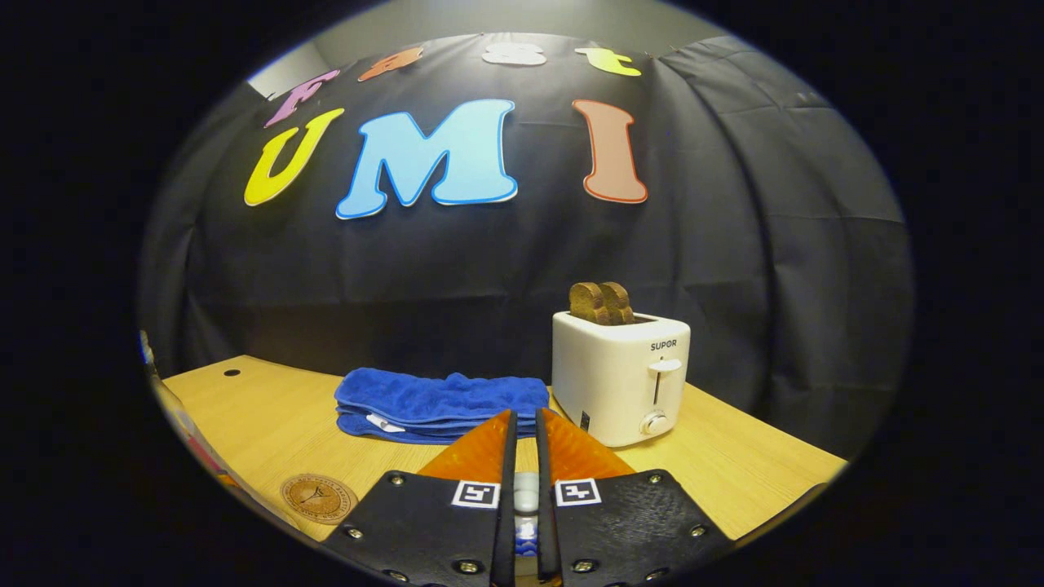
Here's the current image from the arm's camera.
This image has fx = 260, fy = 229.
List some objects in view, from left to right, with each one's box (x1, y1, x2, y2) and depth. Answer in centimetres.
1. blue towel: [334, 368, 549, 444]; 30.4 cm
2. blue letter M: [336, 99, 517, 219]; 40.4 cm
3. white toaster: [551, 311, 691, 447]; 23.4 cm
4. toast slice: [569, 282, 611, 325]; 33.4 cm
5. toast slice: [599, 282, 635, 325]; 32.6 cm

